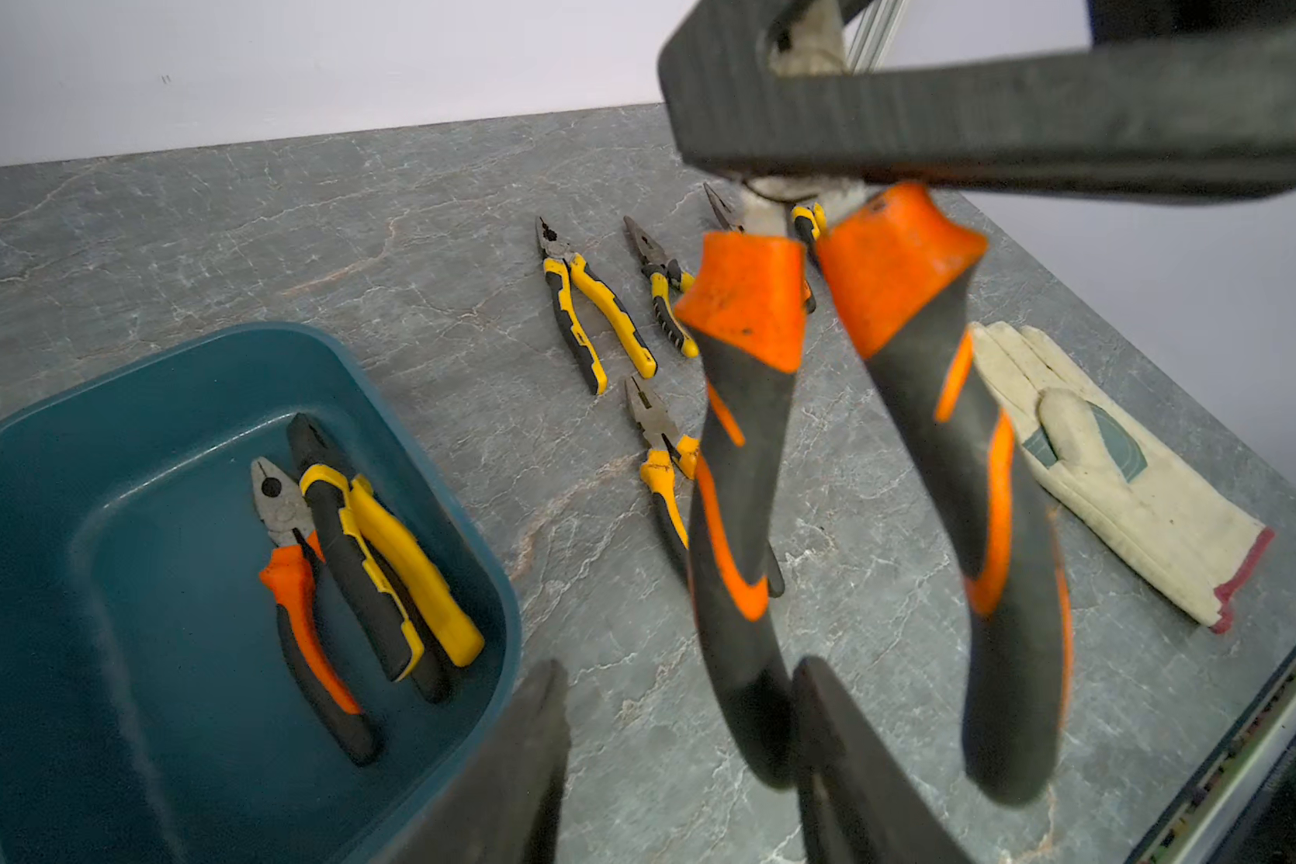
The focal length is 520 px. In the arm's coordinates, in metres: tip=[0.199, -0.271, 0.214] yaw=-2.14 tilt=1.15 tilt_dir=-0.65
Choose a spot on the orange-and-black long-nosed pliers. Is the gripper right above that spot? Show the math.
Orange-and-black long-nosed pliers: pixel (902, 257)
Spot straight below the gripper: (668, 687)
Error right in the picture ≈ 0.017 m
Error up in the picture ≈ 0.032 m
Picture right, in the arm's axes = (cos(yaw), sin(yaw)) = (cos(-2.14), sin(-2.14)) = (-0.539, -0.842)
Picture up, in the arm's axes = (-sin(yaw), cos(yaw)) = (0.842, -0.539)
Move = error right × picture right + error up × picture up = 0.017 × (-0.539, -0.842) + 0.032 × (0.842, -0.539) = (0.018, -0.032) m
Goal = tip + move = (0.199, -0.271) + (0.018, -0.032) = (0.217, -0.303) m
Distance to move = √(0.018² + (-0.032)²) = 0.037 m
Lined up (within 0.02 m)? 0.037 ≥ 0.02, so no
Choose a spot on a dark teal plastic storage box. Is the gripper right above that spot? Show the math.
Dark teal plastic storage box: pixel (141, 742)
Spot straight below the gripper: (668, 687)
Error right in the picture ≈ -0.196 m
Error up in the picture ≈ 0.011 m, ignoring height (the point only appears below the landing spot because of the viewpoint)
Picture right, in the arm's axes = (cos(yaw), sin(yaw)) = (cos(-2.14), sin(-2.14)) = (-0.539, -0.842)
Picture up, in the arm's axes = (-sin(yaw), cos(yaw)) = (0.842, -0.539)
Move = error right × picture right + error up × picture up = -0.196 × (-0.539, -0.842) + 0.011 × (0.842, -0.539) = (0.115, 0.159) m
Goal = tip + move = (0.199, -0.271) + (0.115, 0.159) = (0.314, -0.112) m
Distance to move = √(0.115² + 0.159²) = 0.196 m
Lined up (within 0.02 m)? 0.196 ≥ 0.02, so no
